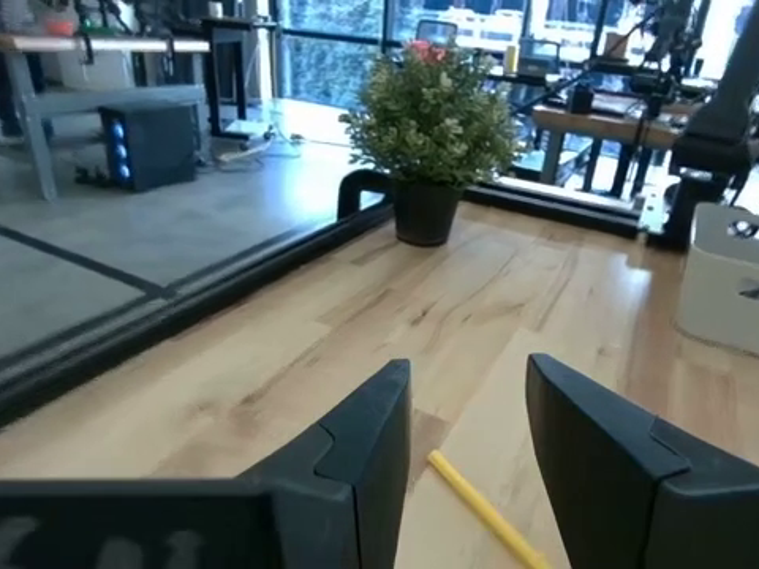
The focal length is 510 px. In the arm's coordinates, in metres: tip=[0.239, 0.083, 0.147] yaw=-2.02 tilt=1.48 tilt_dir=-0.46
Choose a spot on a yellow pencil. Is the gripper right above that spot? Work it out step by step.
Yellow pencil: at (437, 457)
Going straight down, the gripper lands: below the image
Error right in the image ≈ 0.018 m
Error up in the image ≈ 0.145 m
Image right, in the arm's axes = (cos(yaw), sin(yaw)) = (cos(-2.02), sin(-2.02)) = (-0.434, -0.901)
Image up, in the arm's axes = (-sin(yaw), cos(yaw)) = (0.901, -0.434)
Move = error right × image right + error up × image up = 0.018 × (-0.434, -0.901) + 0.145 × (0.901, -0.434) = (0.123, -0.079) m
Goal = tip + move = (0.239, 0.083) + (0.123, -0.079) = (0.362, 0.004) m
Length of the move = √(0.123² + (-0.079)²) = 0.146 m
Lined up (within 0.02 m)? 0.146 ≥ 0.02, so no
